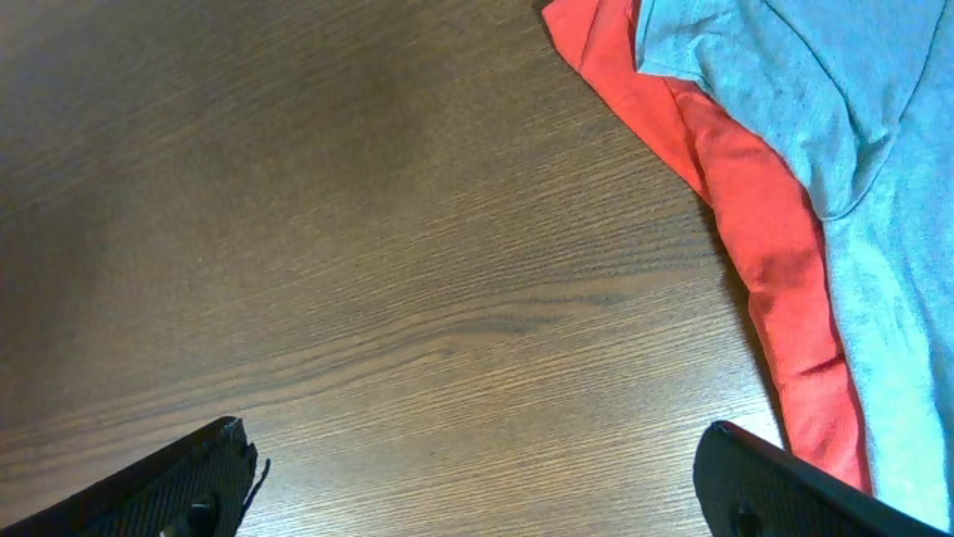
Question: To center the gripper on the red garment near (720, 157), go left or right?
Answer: right

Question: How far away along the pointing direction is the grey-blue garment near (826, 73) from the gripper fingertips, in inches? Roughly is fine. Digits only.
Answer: 6

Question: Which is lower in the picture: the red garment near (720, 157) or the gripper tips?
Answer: the gripper tips

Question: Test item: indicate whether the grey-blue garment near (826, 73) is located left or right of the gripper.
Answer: right

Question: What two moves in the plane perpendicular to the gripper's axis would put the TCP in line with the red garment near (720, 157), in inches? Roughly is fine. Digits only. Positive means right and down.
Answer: 5, -1

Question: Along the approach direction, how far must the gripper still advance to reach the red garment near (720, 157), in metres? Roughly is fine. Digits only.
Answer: 0.16

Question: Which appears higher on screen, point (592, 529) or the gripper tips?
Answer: the gripper tips

